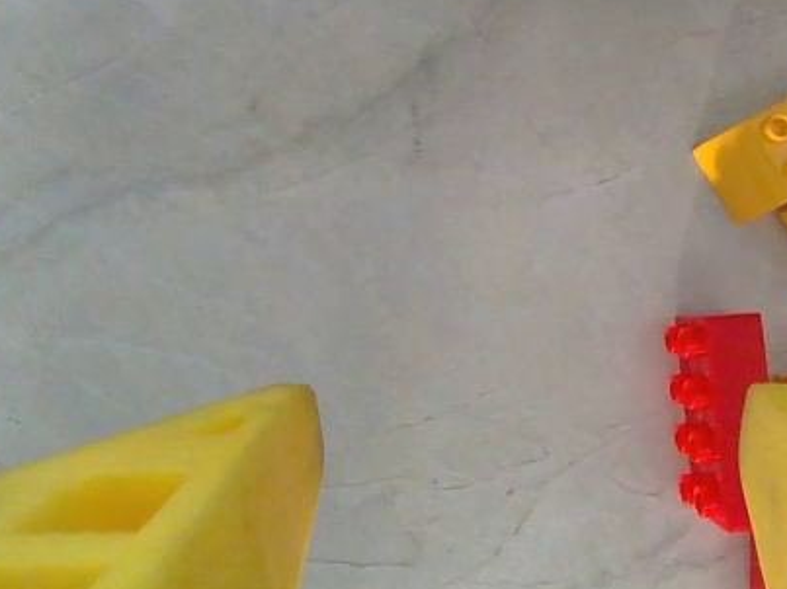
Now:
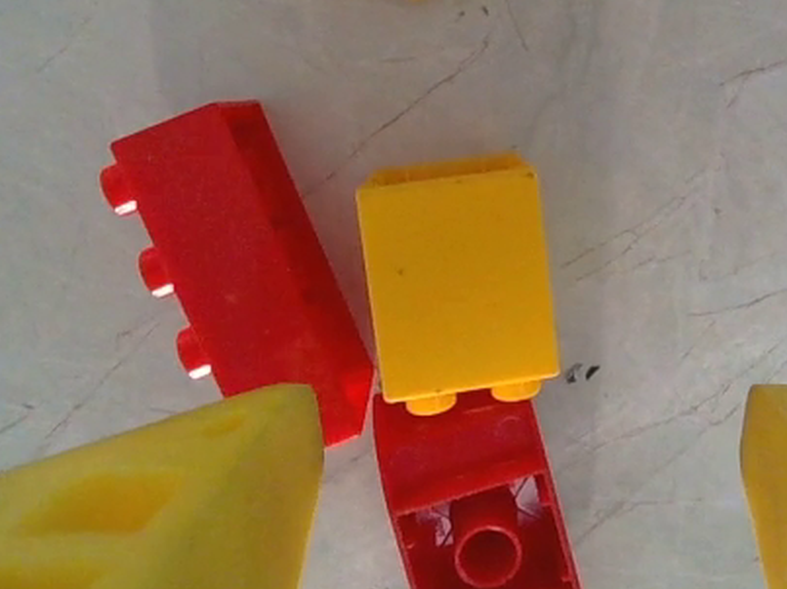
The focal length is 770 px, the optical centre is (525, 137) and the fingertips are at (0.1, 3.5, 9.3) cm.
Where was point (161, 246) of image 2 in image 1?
[711, 379]
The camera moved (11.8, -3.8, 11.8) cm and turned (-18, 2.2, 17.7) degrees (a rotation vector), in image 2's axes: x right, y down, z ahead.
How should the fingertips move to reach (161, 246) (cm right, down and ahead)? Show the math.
Match in image 1: (711, 379)
Lens distortion: small
With the camera's turn undone = (711, 379) rotated by (18, -2.2, -17.7) degrees = (700, 73)
Disparity in x = 700 - 161 = 539 px
Pixels from centre = 700 - 525 = 175 px
Depth = (focal length × move right - pixels from centre × move ahead) / disparity = (770 × 11.8 - 175 × 11.8) / 539 = (9086 - 2065) / 539 = 7021 / 539 = 13.0 cm
Right of the camera = (x - centre x) × depth / focal length = (161 - 525) × 13.0 / 770 = -6.1 cm
Down from the camera = (y - centre y) × depth / focal length = (246 - 137) × 13.0 / 770 = 1.8 cm
Offset = (right, down, depth) - fingertips = (-6.1, 1.8, 13.0) - (0.1, 3.5, 9.3) = (-6.2, -1.7, 3.7) cm
Between the fingers? no
